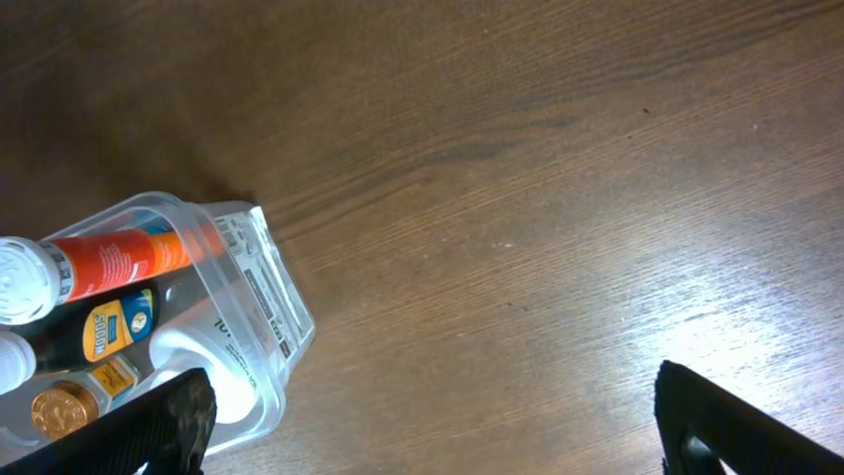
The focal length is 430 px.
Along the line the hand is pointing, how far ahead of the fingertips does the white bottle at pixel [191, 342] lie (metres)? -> I'd say 0.096 metres.
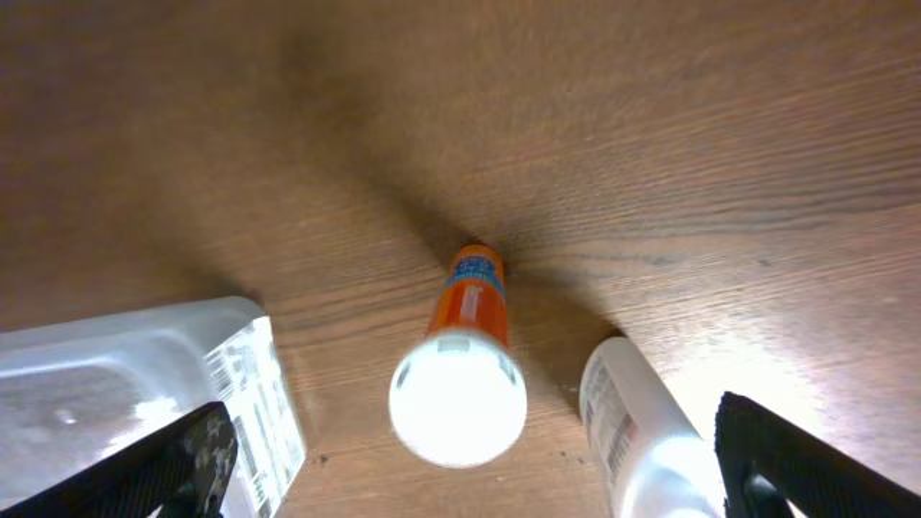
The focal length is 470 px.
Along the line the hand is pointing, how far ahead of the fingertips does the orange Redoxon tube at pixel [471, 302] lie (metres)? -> I'd say 0.067 metres.
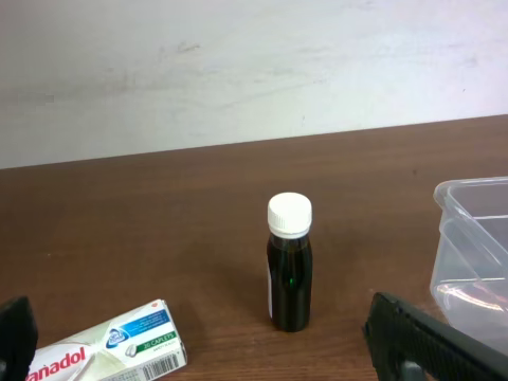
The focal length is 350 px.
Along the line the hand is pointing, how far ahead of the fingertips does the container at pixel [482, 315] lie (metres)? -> I'd say 0.124 metres.
